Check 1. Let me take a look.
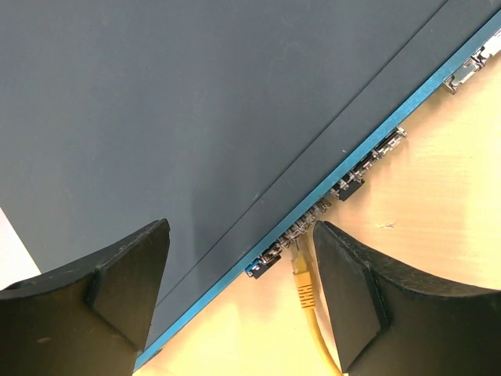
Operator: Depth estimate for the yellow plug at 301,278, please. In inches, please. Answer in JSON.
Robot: {"result_in": 7.1}
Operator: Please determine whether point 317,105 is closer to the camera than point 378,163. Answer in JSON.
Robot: {"result": true}
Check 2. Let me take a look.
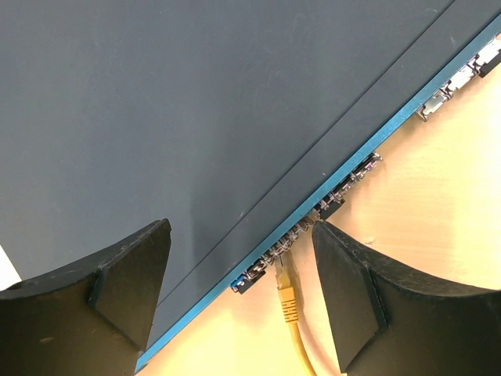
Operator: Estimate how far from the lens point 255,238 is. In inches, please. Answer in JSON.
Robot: {"result_in": 6.2}
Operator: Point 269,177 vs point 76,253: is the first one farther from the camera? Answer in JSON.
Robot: {"result": false}
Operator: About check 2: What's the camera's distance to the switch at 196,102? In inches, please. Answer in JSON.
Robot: {"result_in": 6.5}
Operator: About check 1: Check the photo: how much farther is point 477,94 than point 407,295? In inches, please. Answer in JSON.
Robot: {"result_in": 3.3}
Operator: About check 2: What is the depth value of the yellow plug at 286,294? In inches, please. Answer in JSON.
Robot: {"result_in": 7.3}
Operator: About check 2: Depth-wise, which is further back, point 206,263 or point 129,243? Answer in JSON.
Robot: {"result": "point 206,263"}
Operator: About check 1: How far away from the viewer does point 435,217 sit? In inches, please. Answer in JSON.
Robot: {"result_in": 6.2}
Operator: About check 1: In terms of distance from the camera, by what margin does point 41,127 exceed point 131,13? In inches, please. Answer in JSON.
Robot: {"result_in": 1.8}
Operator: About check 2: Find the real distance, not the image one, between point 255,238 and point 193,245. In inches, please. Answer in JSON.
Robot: {"result_in": 1.5}
